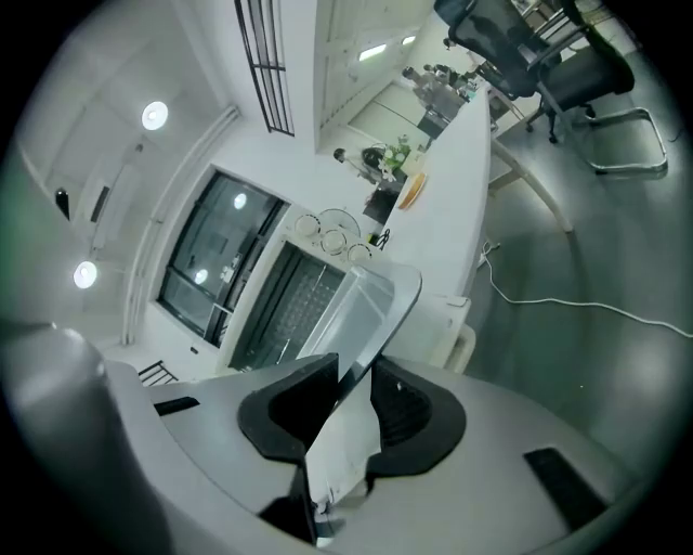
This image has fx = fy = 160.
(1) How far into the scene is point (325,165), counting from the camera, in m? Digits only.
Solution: 2.95
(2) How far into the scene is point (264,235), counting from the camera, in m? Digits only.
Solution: 3.02
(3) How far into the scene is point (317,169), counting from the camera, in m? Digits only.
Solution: 2.93
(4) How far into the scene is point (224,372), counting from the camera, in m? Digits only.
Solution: 0.27
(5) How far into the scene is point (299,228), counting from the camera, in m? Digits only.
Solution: 0.31
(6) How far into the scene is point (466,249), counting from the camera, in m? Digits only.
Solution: 0.18
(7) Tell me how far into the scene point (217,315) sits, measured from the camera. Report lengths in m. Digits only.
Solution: 2.79
